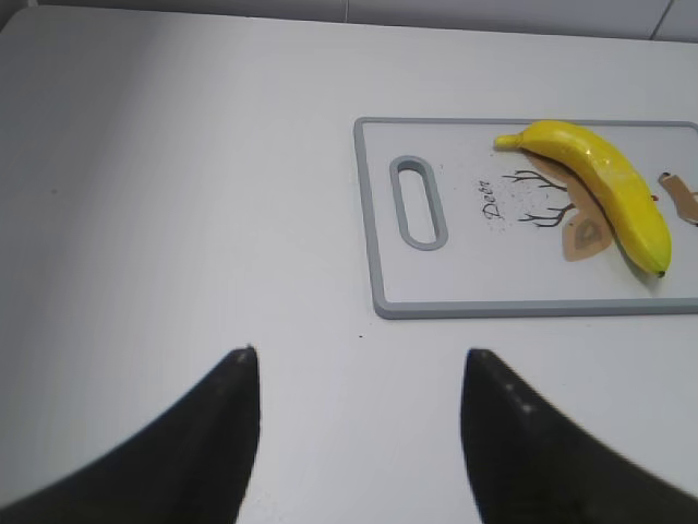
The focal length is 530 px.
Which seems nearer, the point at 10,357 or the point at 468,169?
the point at 10,357

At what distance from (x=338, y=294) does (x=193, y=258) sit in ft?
0.378

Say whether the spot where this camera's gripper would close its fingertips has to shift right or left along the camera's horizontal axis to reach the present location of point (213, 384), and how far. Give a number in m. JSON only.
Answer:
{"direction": "left", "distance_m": 0.027}

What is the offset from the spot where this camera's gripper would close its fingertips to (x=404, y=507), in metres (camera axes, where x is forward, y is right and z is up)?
(0.192, 0.028, -0.119)

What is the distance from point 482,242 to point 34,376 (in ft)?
1.099

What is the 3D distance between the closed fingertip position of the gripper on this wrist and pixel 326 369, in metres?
0.248

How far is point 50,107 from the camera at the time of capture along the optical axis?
51.1 centimetres

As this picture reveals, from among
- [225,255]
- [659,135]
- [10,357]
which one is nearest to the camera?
[10,357]

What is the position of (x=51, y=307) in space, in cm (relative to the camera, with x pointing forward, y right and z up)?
(37.5, -20.9, -4.3)

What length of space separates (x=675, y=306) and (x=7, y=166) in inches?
21.88

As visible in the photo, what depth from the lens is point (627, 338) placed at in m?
0.399

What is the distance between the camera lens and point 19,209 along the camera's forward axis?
429 millimetres

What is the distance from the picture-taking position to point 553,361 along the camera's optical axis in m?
0.381

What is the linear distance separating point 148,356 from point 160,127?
0.788 feet

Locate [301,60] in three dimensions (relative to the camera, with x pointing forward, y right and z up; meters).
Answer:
(0.596, -0.056, 0.205)

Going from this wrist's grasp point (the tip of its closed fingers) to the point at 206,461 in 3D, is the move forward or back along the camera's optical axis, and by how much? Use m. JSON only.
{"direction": "back", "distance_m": 0.037}

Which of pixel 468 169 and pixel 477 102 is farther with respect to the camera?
pixel 477 102

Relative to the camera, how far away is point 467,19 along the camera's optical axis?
27.14 inches

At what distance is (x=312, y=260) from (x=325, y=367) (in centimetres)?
9.2

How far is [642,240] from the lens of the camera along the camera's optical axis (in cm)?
42.0

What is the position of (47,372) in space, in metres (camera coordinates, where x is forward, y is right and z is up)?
(0.345, -0.195, -0.081)

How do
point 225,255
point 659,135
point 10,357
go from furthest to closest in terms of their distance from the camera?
point 659,135
point 225,255
point 10,357

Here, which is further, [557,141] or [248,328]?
[557,141]

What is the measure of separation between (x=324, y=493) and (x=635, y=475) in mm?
271

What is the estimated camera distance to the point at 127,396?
13.37 inches

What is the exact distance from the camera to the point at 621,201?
0.446 m

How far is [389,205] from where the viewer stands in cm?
45.8
